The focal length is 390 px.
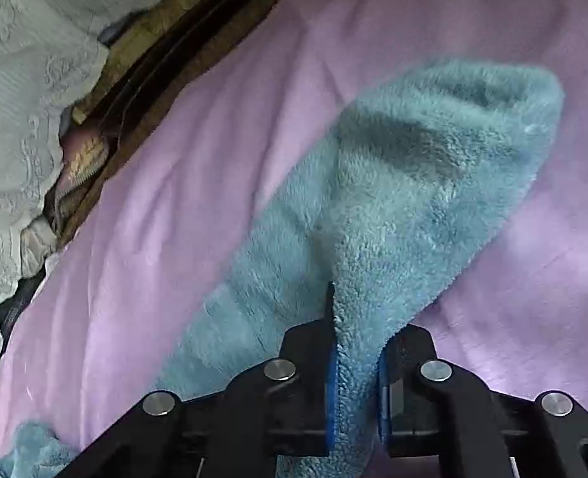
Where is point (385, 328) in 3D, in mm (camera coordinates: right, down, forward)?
(23, 23, 98)

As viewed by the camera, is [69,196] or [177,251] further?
[69,196]

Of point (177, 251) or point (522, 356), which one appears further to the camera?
point (177, 251)

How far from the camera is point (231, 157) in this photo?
20.9cm

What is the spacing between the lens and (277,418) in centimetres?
7.4

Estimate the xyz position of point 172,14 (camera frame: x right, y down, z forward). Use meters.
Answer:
(-0.154, -0.256, 0.390)

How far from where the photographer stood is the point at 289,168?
175 millimetres

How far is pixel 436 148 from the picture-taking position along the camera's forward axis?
107 mm

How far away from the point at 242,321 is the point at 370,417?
0.068m

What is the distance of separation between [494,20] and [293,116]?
10.7 cm

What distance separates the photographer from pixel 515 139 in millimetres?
96

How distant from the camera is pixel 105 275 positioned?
0.795 ft

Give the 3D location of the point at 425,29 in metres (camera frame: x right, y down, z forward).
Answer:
(0.060, -0.098, 0.157)

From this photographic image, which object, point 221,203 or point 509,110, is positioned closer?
point 509,110

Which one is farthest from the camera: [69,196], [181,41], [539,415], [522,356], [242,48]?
[69,196]

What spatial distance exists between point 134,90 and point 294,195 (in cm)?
38.7

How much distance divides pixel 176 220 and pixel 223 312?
0.089 metres

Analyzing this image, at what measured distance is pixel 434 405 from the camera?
72 millimetres

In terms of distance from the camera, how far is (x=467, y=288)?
106mm

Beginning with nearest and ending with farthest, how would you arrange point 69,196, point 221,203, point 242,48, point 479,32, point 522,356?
1. point 522,356
2. point 479,32
3. point 221,203
4. point 242,48
5. point 69,196

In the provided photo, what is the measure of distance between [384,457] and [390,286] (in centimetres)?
5.1

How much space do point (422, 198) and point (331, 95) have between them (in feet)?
0.298

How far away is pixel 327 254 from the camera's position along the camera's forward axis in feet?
0.403
